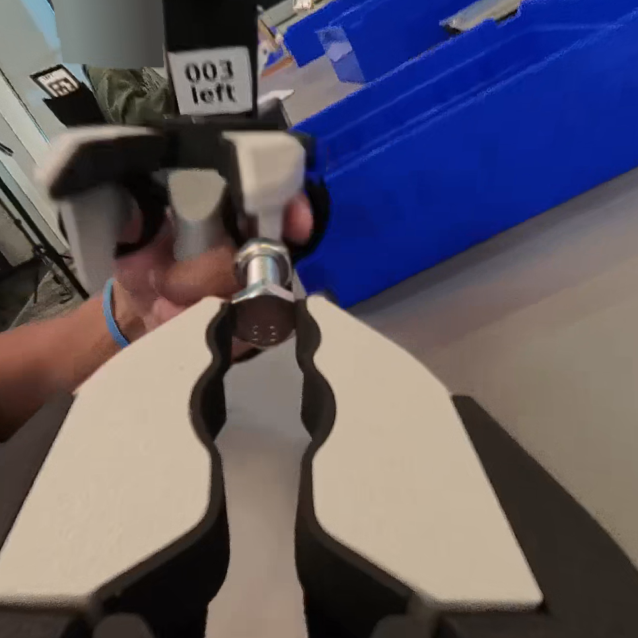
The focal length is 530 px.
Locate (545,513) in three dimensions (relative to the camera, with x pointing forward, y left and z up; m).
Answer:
(0.075, -0.031, -0.027)

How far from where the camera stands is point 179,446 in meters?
0.080

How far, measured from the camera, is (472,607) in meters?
0.063

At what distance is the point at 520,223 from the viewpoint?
410mm

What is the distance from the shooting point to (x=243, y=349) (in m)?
0.315

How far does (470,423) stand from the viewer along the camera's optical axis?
9.1 cm

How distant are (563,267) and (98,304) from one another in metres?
0.306

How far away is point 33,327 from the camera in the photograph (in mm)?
412

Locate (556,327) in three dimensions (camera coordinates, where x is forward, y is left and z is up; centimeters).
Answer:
(30.5, -12.7, -0.6)

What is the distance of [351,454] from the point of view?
0.270 feet

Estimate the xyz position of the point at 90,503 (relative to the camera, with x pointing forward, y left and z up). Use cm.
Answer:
(7.0, 3.2, -2.6)

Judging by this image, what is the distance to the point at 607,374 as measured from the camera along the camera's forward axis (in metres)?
0.264

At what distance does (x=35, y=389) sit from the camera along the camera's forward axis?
39.3 cm
